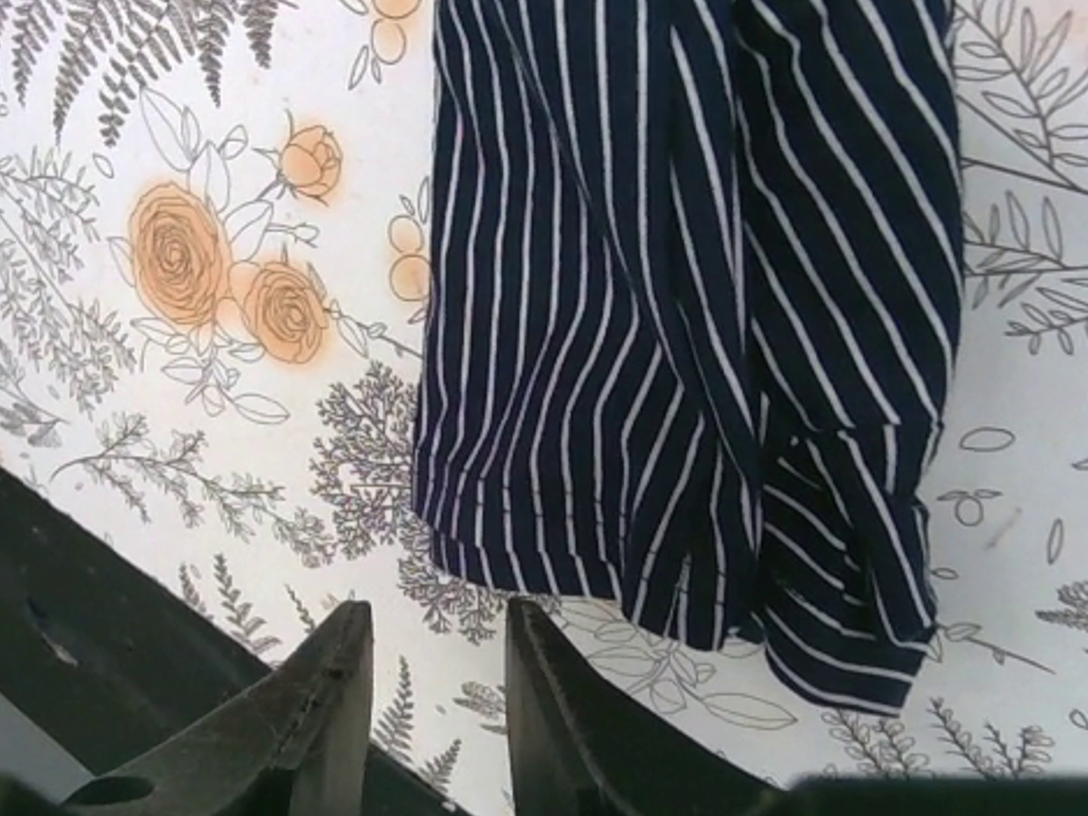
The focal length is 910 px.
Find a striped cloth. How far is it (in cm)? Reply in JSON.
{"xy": [694, 297], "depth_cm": 14.7}
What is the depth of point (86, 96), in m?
0.26
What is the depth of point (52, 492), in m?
0.33
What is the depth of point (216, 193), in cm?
24.1
